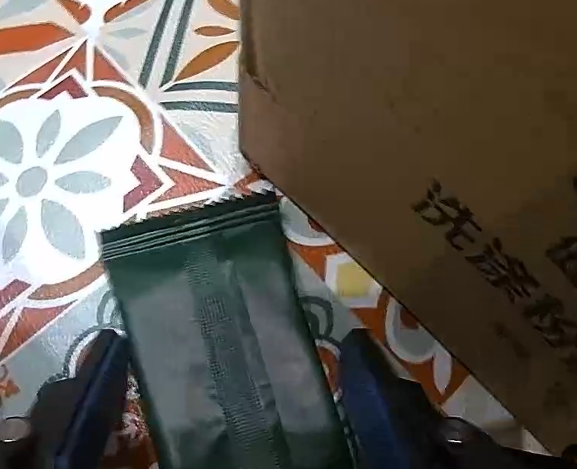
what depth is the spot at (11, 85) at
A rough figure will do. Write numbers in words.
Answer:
Fifteen centimetres.
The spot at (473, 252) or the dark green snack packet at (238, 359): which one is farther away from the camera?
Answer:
The dark green snack packet at (238, 359).
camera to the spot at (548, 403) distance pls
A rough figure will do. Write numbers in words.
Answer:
Ten centimetres.
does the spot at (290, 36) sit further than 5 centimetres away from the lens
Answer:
Yes.
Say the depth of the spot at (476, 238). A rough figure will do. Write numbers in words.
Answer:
Eight centimetres.
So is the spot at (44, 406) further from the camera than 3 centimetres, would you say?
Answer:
Yes.
